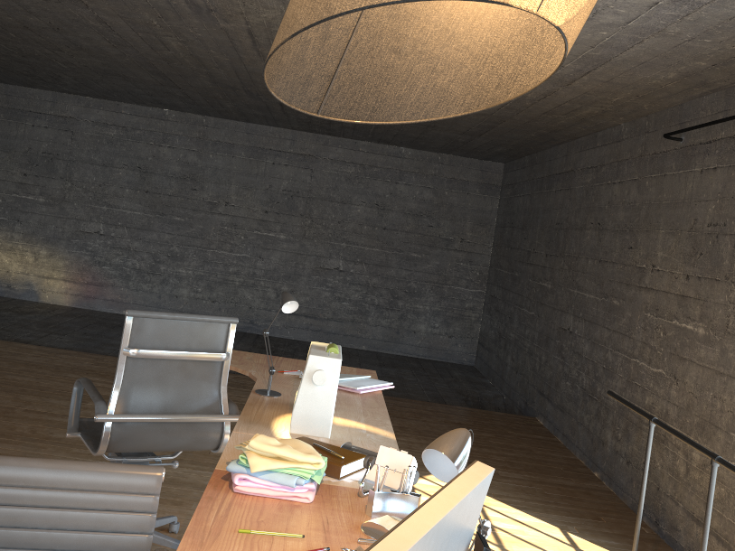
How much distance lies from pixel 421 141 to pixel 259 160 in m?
2.18

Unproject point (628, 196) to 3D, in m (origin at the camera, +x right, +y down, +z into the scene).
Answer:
(1.86, -0.56, 5.64)

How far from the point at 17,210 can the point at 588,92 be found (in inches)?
295

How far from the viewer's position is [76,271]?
9931 mm

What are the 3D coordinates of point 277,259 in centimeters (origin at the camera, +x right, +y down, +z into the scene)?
(-112, -20, 1003)

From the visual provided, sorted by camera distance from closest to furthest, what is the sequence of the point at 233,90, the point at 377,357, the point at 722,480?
1. the point at 722,480
2. the point at 233,90
3. the point at 377,357

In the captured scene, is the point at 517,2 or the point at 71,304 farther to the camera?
the point at 71,304

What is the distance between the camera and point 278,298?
396 inches

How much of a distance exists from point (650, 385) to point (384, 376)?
13.1ft

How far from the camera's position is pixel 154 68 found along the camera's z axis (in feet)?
22.1

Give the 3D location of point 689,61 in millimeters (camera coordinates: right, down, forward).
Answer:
(1622, -1074, 3919)

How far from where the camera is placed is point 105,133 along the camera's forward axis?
9830mm

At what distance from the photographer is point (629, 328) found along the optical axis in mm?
5346

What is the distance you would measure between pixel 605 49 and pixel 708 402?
1.89 m

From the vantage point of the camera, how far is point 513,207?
9209 millimetres

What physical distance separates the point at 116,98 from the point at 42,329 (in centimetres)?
293

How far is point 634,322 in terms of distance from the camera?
5.28 m

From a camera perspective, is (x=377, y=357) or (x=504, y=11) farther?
(x=377, y=357)

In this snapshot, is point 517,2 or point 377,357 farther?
point 377,357

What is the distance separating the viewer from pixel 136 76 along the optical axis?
7362mm

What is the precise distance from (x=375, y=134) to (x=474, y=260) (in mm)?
2202

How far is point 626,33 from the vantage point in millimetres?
3602

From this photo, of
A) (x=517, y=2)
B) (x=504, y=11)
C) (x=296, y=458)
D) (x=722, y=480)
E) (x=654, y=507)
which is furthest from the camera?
(x=654, y=507)
